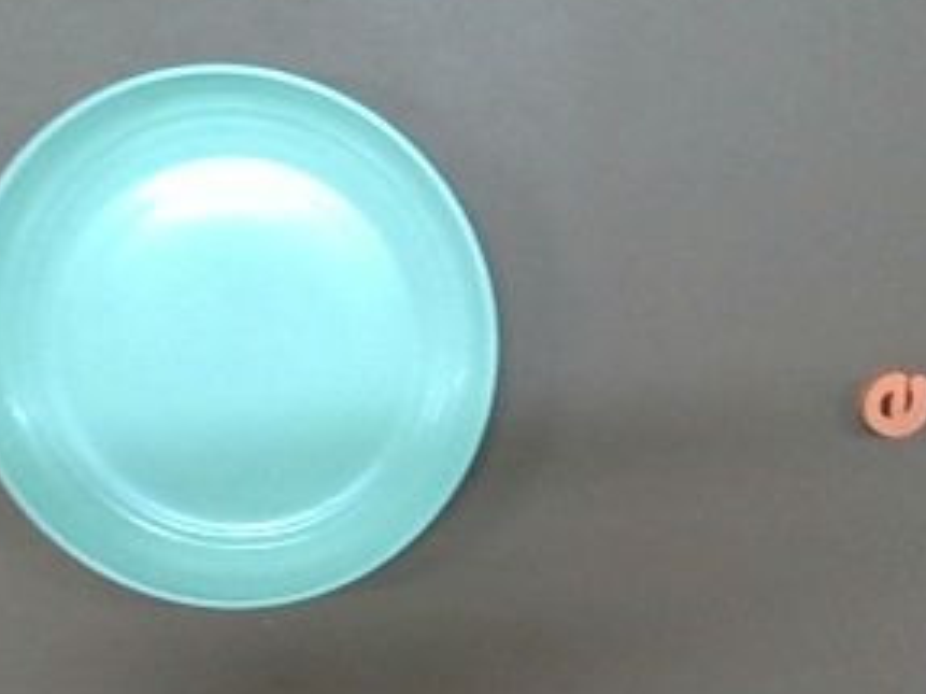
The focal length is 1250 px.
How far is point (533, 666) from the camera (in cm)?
51.2
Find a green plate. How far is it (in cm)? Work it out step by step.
Location: (227, 311)
Edge pixels: (225, 66), (225, 605)
Apparent span = 605 - 66 = 539 px
Actual span ≈ 19.6 cm
Depth = focal length * actual span / apparent span = 1250 * 19.6 / 539 = 45.5 cm
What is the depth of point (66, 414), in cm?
48.0
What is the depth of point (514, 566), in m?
0.501
